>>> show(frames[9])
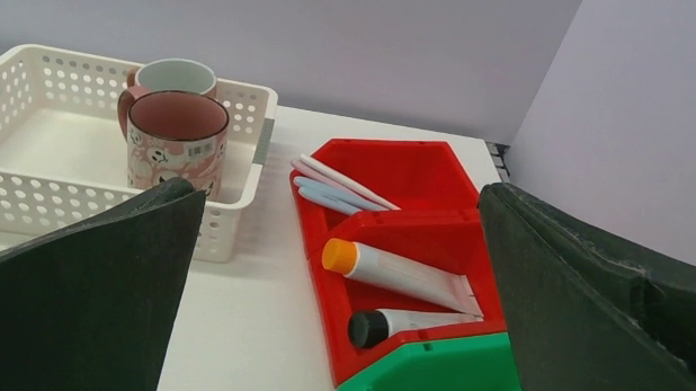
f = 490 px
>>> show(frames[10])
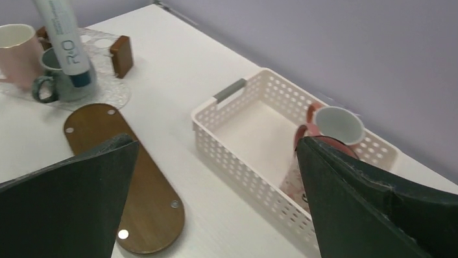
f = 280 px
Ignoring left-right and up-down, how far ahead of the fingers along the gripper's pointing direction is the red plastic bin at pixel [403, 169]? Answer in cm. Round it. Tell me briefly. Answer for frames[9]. About 25 centimeters, forward only.
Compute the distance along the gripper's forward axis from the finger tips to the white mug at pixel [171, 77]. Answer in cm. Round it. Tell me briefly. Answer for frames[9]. 30 centimeters from the fingertips.
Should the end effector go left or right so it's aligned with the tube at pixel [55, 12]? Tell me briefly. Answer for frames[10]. From what I can see, left.
